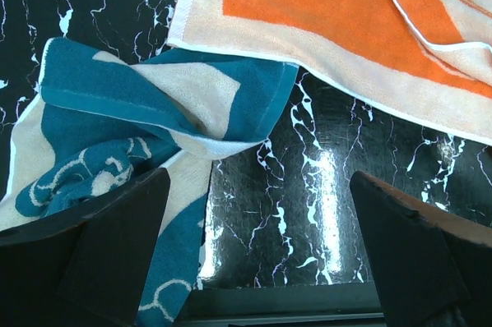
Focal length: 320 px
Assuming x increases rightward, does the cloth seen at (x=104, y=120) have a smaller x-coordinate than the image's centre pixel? yes
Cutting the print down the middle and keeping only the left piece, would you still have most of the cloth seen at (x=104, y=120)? yes
